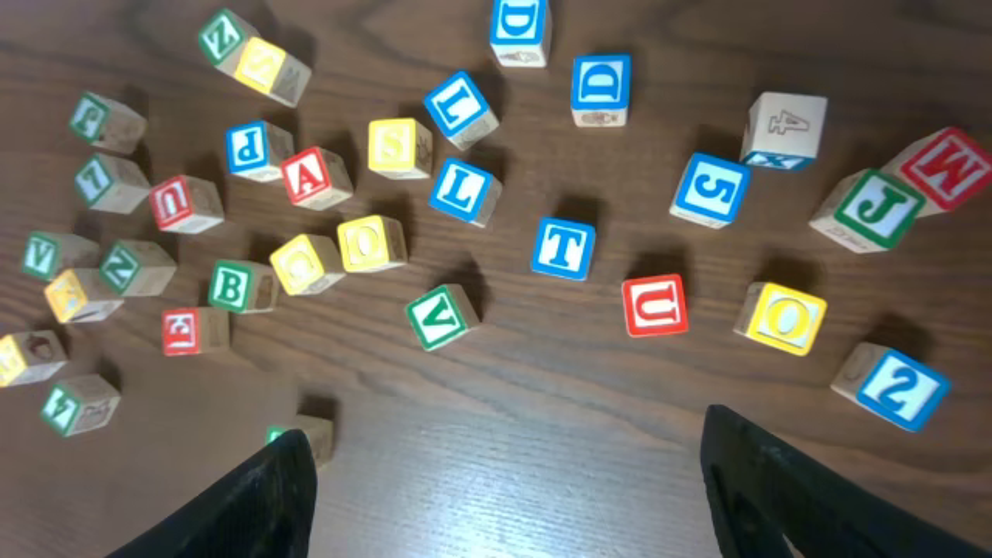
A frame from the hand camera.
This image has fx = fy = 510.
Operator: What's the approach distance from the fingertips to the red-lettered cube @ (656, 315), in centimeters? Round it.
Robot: 16 cm along the approach axis.
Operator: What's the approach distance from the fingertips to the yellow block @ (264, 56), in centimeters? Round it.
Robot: 28 cm along the approach axis.
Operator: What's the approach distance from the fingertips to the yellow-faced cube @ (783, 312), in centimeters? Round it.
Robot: 15 cm along the approach axis.
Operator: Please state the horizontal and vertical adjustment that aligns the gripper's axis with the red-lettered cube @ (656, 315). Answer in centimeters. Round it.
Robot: To line the gripper up with the red-lettered cube @ (656, 315) in its own frame, it should move 9 cm to the right and 6 cm down.
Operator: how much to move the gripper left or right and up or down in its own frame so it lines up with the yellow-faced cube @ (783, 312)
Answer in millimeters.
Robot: Shift 144 mm to the right and 48 mm down.
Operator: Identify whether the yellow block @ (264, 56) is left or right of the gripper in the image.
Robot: Hmm, left.
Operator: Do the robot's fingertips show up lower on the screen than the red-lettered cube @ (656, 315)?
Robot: Yes.
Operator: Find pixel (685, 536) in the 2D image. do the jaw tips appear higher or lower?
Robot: The jaw tips are higher in the 2D image.
